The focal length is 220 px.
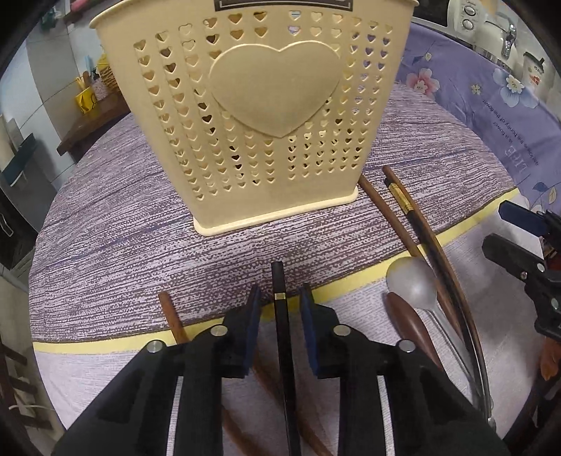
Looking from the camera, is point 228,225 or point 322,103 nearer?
point 322,103

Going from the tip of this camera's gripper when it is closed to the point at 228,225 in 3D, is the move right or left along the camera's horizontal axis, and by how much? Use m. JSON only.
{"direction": "left", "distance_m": 0.038}

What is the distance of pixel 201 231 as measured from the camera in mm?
151

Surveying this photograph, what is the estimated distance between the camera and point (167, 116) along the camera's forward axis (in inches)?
2.86

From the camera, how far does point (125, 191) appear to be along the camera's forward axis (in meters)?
0.186

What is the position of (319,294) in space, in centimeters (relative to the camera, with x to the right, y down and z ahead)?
(2.4, 3.7, 12.9)

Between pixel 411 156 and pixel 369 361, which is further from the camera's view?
pixel 411 156

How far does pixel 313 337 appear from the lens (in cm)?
7.7

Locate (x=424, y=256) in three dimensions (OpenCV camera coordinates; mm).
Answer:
(110, 16, 138)

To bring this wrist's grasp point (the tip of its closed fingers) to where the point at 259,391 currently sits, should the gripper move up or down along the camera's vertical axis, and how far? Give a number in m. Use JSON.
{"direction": "down", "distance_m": 0.053}

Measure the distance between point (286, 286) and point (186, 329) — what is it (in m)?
0.071

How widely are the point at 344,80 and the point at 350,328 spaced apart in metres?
0.110

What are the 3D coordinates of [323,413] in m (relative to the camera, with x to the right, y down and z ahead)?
(0.024, 0.101, 0.089)

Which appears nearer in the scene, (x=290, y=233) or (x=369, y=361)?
(x=369, y=361)

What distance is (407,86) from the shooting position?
340 mm

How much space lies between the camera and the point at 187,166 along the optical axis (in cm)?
10.0

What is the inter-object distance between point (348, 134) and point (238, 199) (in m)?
0.078

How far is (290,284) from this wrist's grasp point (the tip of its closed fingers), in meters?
0.008

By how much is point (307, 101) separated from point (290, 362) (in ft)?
0.423

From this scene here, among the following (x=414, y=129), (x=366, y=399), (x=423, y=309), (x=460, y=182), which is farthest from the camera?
(x=414, y=129)

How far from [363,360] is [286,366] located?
0.169 ft

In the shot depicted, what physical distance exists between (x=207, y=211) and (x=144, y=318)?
3.48 inches

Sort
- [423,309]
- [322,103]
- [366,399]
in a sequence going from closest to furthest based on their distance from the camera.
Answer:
[366,399], [322,103], [423,309]

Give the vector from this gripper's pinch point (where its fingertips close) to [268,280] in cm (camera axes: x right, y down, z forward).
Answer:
(-0.7, -0.7, 0.4)

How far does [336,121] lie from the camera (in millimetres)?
103

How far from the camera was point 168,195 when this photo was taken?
0.175 meters

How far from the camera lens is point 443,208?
16.1 cm
